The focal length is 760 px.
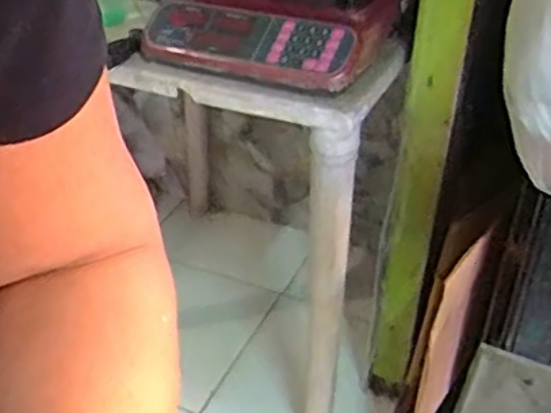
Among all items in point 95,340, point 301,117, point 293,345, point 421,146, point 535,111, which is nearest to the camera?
point 95,340

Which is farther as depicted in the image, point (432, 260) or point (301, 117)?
point (432, 260)

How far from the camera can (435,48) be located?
1084 millimetres

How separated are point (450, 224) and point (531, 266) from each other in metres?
0.163

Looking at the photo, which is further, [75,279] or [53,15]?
[75,279]

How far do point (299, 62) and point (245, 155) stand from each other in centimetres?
84.0

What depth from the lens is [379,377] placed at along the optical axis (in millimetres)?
1431

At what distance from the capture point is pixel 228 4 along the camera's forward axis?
1097 millimetres

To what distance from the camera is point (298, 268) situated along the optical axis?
1.765 m

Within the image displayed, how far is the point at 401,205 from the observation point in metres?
1.256

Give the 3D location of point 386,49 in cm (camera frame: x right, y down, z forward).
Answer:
(15.0, -21.5, 108.4)

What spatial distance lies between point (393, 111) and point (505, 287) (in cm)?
50.2

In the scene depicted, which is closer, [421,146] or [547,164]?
[547,164]

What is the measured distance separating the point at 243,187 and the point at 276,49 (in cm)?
89.0

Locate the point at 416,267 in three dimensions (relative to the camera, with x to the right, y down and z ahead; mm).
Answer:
(225, 101, 1257)

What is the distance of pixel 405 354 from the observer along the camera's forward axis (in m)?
1.357

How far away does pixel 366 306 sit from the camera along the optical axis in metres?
1.597

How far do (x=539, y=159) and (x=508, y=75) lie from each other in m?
0.096

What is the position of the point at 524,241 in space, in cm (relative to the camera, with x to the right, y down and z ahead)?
(36.3, 5.4, 115.8)

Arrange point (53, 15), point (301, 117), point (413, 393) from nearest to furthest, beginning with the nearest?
point (53, 15)
point (301, 117)
point (413, 393)

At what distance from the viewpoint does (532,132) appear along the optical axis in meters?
0.828

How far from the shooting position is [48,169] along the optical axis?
0.867 feet

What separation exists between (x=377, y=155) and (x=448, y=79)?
1.907ft
